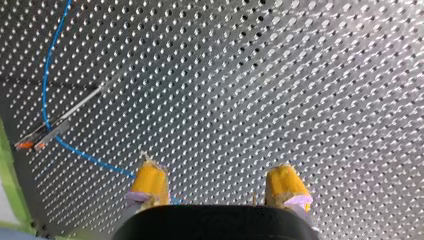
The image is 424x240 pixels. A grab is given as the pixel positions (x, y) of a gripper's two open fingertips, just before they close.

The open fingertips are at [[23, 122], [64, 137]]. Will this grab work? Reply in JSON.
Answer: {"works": true}

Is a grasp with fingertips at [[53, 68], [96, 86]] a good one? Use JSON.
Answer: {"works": false, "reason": "off_balance"}

